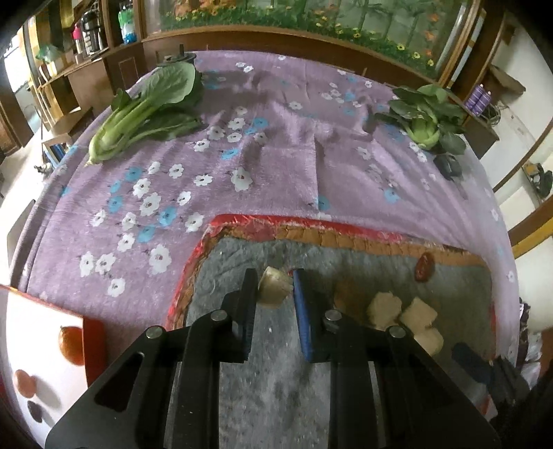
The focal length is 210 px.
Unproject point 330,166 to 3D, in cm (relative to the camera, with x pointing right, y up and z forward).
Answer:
(6.6, 6.9, 23.8)

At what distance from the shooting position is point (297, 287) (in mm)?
104

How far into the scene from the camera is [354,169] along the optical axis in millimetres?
240

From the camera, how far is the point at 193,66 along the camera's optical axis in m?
0.23

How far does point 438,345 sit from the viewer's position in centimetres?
10.9

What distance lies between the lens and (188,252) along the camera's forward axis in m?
0.17

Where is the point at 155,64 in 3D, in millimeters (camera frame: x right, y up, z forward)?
(-715, 970, 855)

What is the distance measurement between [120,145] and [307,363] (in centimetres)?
32.1

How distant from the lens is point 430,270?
18.3 centimetres

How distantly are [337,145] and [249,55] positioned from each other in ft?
1.20

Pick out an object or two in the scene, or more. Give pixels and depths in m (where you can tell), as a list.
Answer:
- orange fruit (71, 345)
- pale cut fruit chunk (273, 288): 0.118 m
- white board (41, 318)
- grey mat (270, 363): 0.134 m

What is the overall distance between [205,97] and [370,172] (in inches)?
10.70

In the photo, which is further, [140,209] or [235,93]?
[235,93]

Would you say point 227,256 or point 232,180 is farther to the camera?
point 232,180

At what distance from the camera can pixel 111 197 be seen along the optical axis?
7.45 inches

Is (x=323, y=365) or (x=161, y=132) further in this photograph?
(x=161, y=132)

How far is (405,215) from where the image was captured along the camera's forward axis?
215 millimetres

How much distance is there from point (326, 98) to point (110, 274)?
413 millimetres
